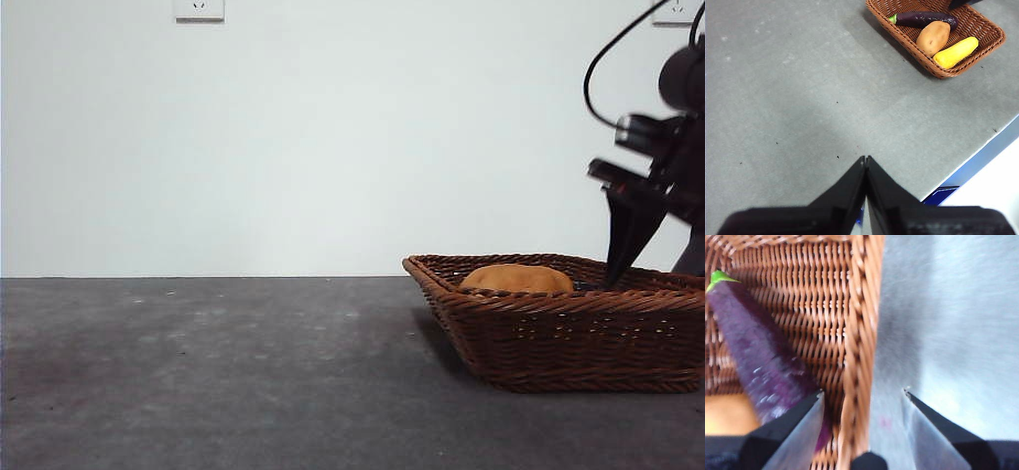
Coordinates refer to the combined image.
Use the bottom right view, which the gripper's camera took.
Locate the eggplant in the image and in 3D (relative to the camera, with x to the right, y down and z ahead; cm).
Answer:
[758,362], at (-7.0, 0.7, 15.3)

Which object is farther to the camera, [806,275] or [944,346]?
[806,275]

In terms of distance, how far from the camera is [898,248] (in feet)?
0.549

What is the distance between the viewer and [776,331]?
0.165 meters

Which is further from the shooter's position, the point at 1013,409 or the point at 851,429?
the point at 1013,409

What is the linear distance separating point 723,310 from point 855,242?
11.4cm

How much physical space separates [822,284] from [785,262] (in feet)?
0.124

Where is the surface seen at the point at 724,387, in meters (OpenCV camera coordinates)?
(-0.122, 0.032, 0.203)

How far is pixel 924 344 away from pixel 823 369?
0.080 metres

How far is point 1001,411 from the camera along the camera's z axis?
0.150 metres

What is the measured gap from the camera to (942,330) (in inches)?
6.29

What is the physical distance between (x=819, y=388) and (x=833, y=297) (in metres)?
0.072

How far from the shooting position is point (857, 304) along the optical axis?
0.119 metres

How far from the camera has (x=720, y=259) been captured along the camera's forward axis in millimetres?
201

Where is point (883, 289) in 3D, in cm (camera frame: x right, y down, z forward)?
(1.6, -4.9, 17.3)

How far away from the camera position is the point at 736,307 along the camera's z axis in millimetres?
167

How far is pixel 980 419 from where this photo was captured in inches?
6.09
